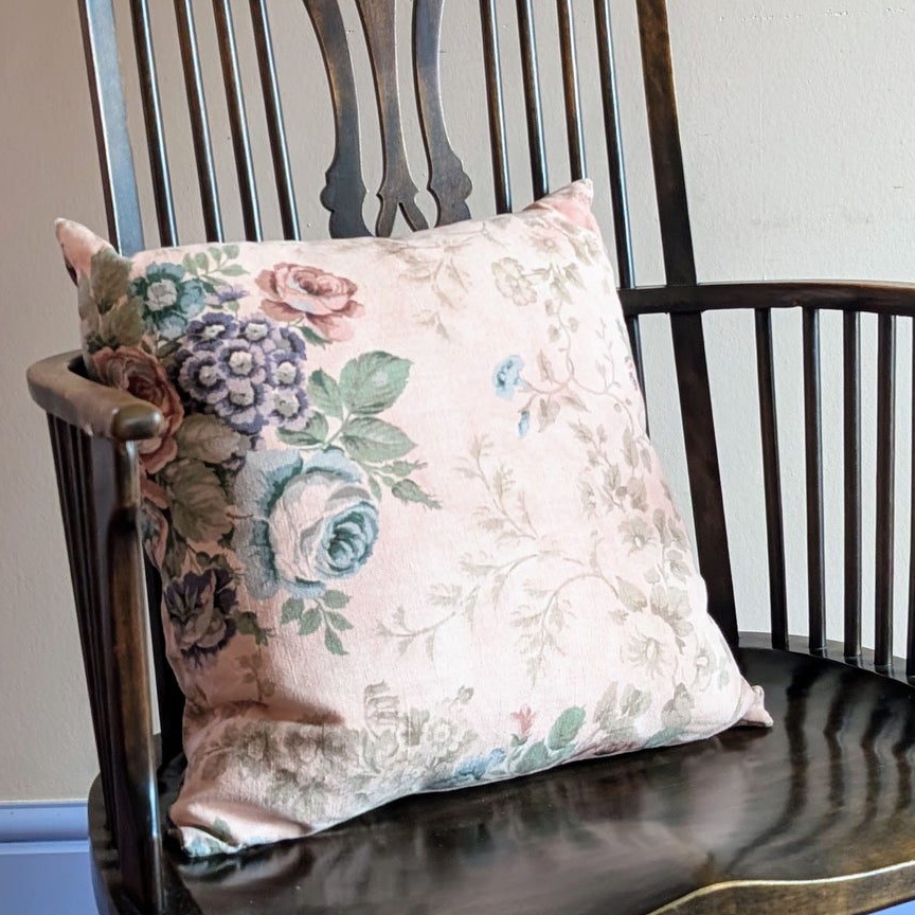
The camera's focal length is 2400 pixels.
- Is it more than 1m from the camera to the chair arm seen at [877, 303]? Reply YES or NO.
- YES
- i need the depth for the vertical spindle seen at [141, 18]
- 1.69m
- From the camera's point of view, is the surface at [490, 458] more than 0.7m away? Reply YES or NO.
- YES
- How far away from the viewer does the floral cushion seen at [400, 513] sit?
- 1.48m
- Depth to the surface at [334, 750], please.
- 1.43m
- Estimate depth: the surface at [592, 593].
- 1.54m
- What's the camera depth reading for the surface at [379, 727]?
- 1.44m
